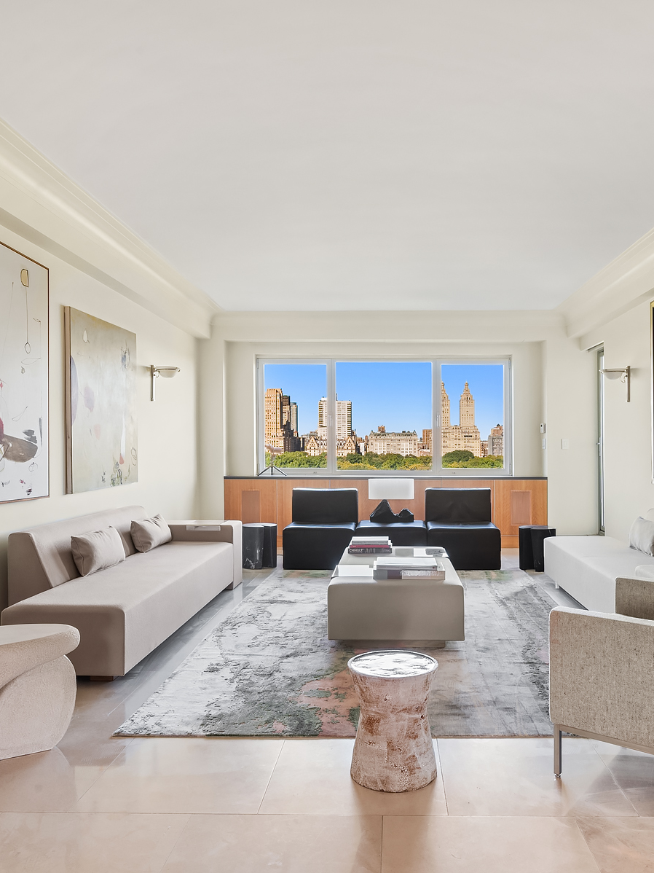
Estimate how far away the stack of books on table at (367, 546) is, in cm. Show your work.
Edge pixels: (347, 547), (391, 546)
True size ≈ 34.1 cm
Apparent size = sqrt((391 - 347)^2 + (547 - 546)^2) = 44 px
Focal length ≈ 680 px
Depth = focal length * true size / apparent size = 680 * 34.1 / 44 = 527.0 cm
